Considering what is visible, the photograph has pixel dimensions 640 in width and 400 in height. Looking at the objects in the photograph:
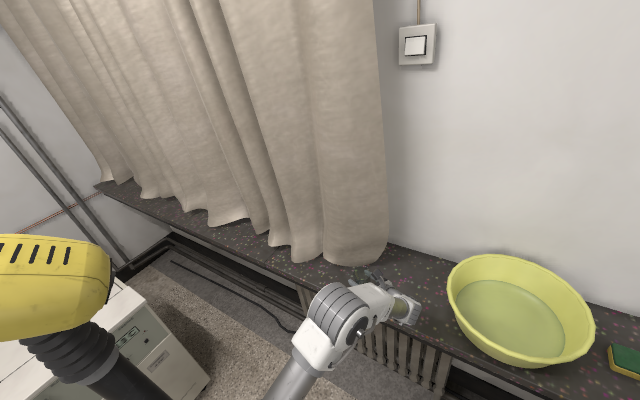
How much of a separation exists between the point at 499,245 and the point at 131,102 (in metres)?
1.72

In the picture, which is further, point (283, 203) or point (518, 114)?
point (283, 203)

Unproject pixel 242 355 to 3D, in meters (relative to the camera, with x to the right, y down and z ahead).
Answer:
(-0.518, 1.039, 1.832)

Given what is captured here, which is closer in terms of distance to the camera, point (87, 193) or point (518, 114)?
point (518, 114)

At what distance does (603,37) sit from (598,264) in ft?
2.01

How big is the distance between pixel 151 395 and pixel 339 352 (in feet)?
1.09

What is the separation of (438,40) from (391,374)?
1.70 metres

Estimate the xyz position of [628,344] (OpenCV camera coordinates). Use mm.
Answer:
(854, 400, 759)

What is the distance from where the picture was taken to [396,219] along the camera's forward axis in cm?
111.2

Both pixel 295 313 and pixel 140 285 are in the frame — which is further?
pixel 140 285

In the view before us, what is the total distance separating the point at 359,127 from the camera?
2.544 ft

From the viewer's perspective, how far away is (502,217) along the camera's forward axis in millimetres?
869

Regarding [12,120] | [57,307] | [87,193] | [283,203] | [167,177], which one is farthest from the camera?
[87,193]

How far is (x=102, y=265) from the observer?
1.145ft

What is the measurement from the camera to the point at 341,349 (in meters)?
0.45

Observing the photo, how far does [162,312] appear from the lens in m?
2.22

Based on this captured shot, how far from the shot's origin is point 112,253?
2427 mm

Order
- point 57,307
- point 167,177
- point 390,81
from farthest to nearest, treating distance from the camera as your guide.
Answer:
point 167,177 > point 390,81 > point 57,307

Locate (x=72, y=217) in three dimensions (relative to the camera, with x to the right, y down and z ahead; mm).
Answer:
(-1856, 131, 2056)

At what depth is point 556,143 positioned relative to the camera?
689mm

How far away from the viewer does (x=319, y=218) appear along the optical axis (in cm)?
113.7

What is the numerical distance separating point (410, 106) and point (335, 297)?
2.078 ft

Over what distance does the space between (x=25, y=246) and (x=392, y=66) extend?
0.85 meters
